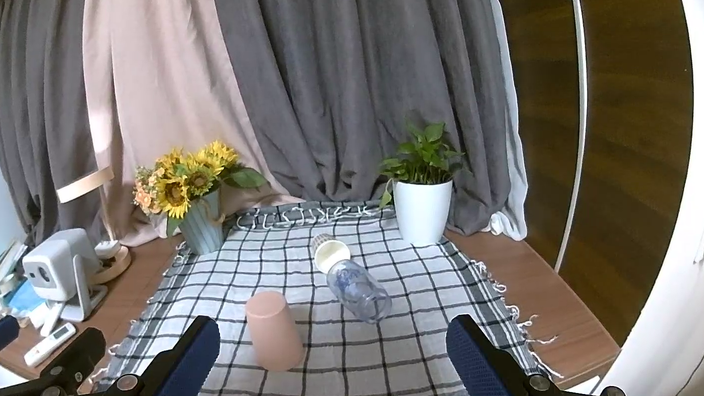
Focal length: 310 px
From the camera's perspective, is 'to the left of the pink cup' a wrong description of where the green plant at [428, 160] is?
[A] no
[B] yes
B
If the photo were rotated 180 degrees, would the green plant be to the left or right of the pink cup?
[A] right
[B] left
B
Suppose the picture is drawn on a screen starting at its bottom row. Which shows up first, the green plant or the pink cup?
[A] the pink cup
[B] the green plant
A
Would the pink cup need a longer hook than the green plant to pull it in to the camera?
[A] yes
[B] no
B
